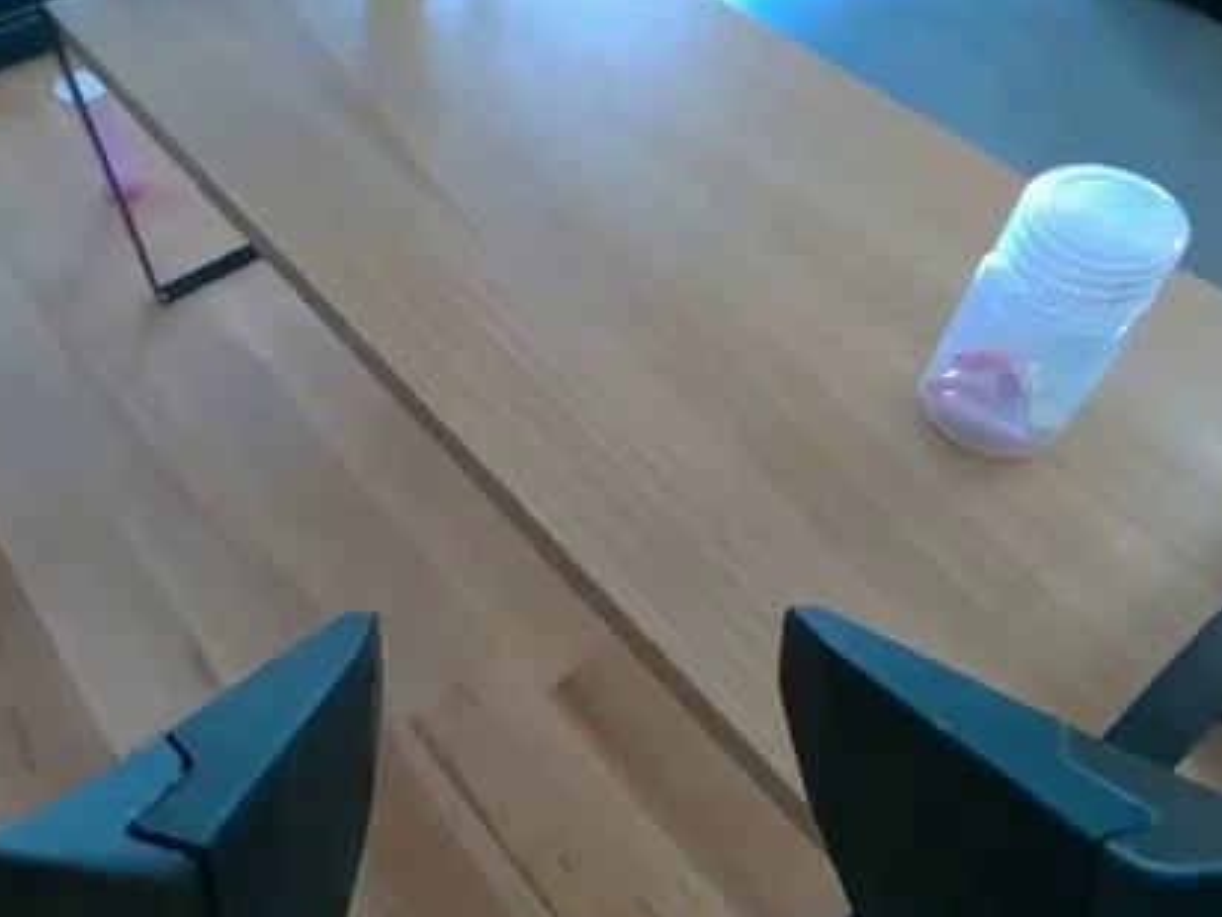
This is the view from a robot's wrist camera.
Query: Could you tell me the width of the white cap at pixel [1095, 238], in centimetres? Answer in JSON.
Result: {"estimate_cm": 3.1}
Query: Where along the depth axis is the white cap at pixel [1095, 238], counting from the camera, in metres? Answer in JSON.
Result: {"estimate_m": 0.193}
